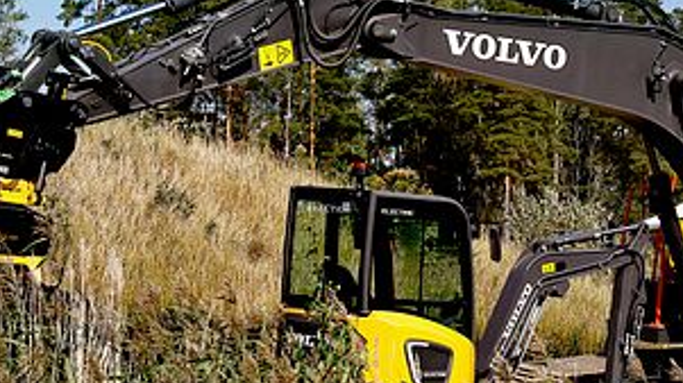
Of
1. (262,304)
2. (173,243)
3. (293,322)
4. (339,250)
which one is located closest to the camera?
(293,322)

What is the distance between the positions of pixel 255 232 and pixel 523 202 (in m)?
11.0

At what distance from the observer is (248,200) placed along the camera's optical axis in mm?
18704

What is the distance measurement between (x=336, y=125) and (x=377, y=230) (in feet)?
129

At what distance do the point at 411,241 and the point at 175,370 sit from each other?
13.7ft

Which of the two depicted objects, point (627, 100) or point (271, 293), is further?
point (271, 293)

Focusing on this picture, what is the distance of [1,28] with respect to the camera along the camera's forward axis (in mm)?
50897

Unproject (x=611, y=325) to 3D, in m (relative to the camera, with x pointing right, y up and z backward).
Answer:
(1.95, -0.96, -10.56)

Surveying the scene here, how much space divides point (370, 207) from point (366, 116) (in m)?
41.9

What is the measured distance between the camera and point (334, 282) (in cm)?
961

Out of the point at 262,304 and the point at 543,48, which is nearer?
the point at 543,48

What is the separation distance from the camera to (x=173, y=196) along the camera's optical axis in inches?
673

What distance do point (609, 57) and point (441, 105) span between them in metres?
36.4

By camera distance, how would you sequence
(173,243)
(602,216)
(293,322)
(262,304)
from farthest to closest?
(602,216)
(173,243)
(262,304)
(293,322)

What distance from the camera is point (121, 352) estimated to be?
19.9 feet

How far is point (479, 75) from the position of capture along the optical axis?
10296 mm

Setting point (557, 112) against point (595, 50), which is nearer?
point (595, 50)

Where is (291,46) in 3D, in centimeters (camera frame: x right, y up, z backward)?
(-33, 97, -952)

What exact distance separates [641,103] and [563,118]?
44085 mm

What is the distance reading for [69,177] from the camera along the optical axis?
637 inches

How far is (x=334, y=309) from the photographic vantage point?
17.8 feet

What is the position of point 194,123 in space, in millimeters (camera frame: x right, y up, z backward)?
(-2355, 1086, -22756)

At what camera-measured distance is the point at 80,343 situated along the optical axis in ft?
18.4
